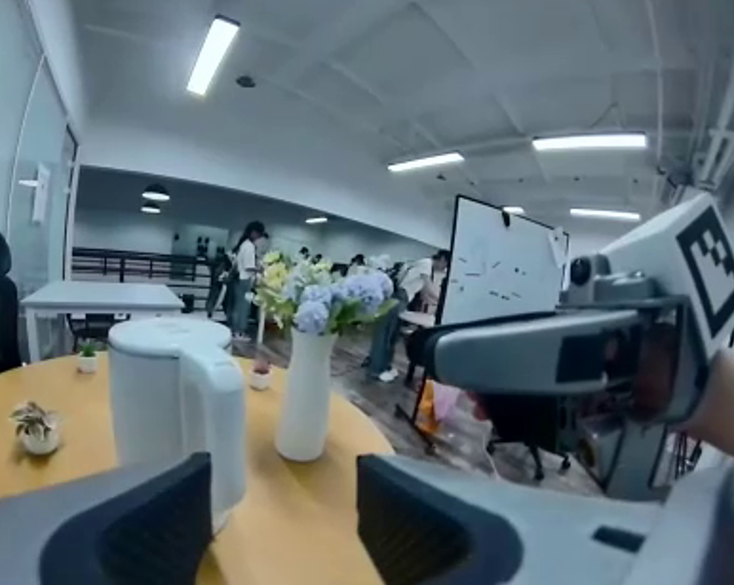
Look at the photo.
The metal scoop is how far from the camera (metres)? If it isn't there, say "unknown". unknown
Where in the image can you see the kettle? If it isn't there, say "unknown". (172,403)
